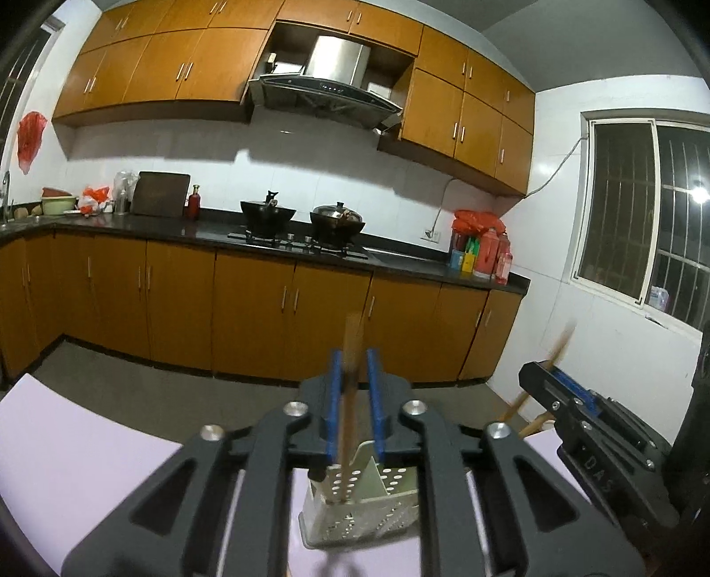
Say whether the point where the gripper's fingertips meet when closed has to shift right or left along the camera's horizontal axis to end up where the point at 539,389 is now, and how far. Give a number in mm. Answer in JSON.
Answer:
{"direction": "right", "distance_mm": 113}

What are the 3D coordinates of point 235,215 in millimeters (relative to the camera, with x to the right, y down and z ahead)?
(-760, -476, 1591)

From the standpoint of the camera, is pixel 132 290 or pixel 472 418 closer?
pixel 132 290

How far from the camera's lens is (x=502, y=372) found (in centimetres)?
177.5

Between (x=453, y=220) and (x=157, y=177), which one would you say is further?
(x=453, y=220)

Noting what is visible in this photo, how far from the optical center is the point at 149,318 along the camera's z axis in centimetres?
111.8

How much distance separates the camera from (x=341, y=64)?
120.7 cm

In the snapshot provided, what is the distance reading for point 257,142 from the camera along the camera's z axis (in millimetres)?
1513

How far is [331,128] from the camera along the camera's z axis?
63.01 inches

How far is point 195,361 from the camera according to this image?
125.1cm

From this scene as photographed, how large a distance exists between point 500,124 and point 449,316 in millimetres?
1427

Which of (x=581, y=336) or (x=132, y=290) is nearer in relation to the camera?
(x=132, y=290)

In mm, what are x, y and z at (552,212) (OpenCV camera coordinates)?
(1382, -542, 1477)

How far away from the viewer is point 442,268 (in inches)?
68.98

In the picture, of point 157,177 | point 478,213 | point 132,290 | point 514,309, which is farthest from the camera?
point 478,213

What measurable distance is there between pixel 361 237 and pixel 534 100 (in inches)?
76.19

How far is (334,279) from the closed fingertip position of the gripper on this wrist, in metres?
1.187

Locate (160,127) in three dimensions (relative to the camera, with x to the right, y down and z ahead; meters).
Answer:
(-1.346, -1.131, 1.275)

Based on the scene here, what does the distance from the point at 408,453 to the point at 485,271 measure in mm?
1932

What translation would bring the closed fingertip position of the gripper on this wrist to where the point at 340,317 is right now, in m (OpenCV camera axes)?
(-0.069, 0.102, 1.250)

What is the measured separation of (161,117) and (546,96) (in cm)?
290.1

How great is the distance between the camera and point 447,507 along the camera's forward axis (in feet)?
0.139

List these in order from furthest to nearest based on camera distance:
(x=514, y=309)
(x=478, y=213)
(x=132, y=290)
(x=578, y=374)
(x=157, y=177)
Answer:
(x=478, y=213) > (x=514, y=309) > (x=157, y=177) > (x=578, y=374) > (x=132, y=290)

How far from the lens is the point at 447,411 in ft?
4.905

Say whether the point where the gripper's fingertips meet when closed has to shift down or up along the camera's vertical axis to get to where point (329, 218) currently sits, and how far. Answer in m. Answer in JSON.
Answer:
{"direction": "up", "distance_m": 0.416}

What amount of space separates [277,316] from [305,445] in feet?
4.211

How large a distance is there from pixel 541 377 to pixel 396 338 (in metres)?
1.397
